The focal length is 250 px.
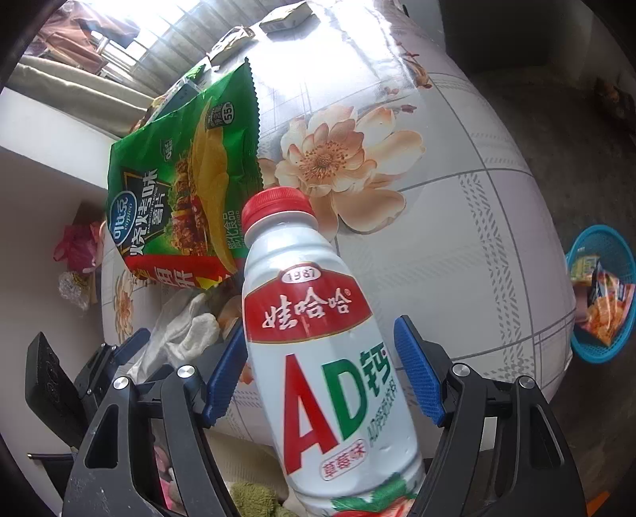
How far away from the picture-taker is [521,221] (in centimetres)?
10.3

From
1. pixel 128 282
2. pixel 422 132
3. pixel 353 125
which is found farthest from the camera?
pixel 128 282

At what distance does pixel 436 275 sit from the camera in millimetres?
115

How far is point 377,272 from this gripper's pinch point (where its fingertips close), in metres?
0.041

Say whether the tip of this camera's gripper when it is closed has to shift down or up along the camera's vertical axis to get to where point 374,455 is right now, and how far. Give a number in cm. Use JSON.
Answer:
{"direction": "down", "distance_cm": 2.6}

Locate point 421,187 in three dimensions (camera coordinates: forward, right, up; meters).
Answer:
(0.125, 0.054, 0.041)

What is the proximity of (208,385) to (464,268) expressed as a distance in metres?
0.124

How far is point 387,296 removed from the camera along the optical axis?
125 mm

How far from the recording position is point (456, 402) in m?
0.063

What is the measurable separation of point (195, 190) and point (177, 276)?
0.067 m

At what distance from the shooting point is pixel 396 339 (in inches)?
4.38

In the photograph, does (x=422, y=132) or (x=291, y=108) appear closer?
(x=422, y=132)

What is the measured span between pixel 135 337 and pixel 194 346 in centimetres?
9.5

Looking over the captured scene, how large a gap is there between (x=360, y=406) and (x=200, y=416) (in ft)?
0.173

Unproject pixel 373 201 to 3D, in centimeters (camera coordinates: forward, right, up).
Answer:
(13.7, 2.8, 3.4)

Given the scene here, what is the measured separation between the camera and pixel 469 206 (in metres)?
0.113

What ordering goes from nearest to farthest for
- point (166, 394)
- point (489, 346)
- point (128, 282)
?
1. point (166, 394)
2. point (489, 346)
3. point (128, 282)

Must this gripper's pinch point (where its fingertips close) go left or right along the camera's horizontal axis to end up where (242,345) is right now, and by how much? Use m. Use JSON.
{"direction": "left", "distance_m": 0.038}

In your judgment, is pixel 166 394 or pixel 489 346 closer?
pixel 166 394

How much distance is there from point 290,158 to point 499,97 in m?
0.840

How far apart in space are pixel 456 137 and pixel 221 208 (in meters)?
0.152

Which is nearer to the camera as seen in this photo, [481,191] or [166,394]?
[166,394]

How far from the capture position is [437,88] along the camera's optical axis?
12.9 centimetres

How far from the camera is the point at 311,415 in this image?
6.5cm

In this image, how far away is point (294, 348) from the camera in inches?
2.94

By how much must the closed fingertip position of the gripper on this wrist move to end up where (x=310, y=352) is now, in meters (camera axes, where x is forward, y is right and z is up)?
(-0.056, -0.006, 0.008)

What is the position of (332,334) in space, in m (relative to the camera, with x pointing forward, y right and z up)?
(0.077, 0.002, -0.024)
